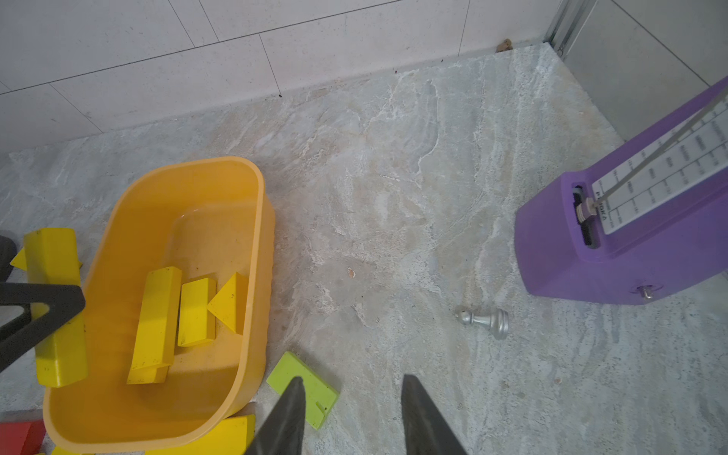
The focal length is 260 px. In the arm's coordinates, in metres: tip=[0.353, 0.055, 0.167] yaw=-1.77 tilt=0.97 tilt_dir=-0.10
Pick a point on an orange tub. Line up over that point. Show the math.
Orange tub: at (193, 218)
Going straight down, the gripper lands at: (379, 389)
Gap right in the picture ≈ -0.232 m
Gap up in the picture ≈ 0.178 m
Picture right, in the arm's axes = (cos(yaw), sin(yaw)) = (cos(-1.77), sin(-1.77)) = (-0.198, -0.980)
Picture up, in the arm's axes = (-sin(yaw), cos(yaw)) = (0.980, -0.198)
Move = gap right × picture right + gap up × picture up = -0.232 × (-0.198, -0.980) + 0.178 × (0.980, -0.198) = (0.220, 0.192) m
New position = tip + move = (0.353, 0.055) + (0.220, 0.192) = (0.573, 0.247) m
Length of the move = √(0.220² + 0.192²) = 0.292 m
Lined up to begin with (within 0.02 m)? 0.292 ≥ 0.02, so no
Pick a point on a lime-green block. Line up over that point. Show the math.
Lime-green block: at (322, 395)
Going straight down, the gripper lands at: (379, 389)
Gap right in the picture ≈ -0.049 m
Gap up in the picture ≈ -0.005 m
Picture right, in the arm's axes = (cos(yaw), sin(yaw)) = (cos(-1.77), sin(-1.77)) = (-0.198, -0.980)
Picture up, in the arm's axes = (-sin(yaw), cos(yaw)) = (0.980, -0.198)
Move = gap right × picture right + gap up × picture up = -0.049 × (-0.198, -0.980) + (-0.005) × (0.980, -0.198) = (0.005, 0.049) m
New position = tip + move = (0.353, 0.055) + (0.005, 0.049) = (0.358, 0.104) m
Length of the move = √(0.005² + 0.049²) = 0.049 m
Lined up to begin with (within 0.02 m)? 0.049 ≥ 0.02, so no
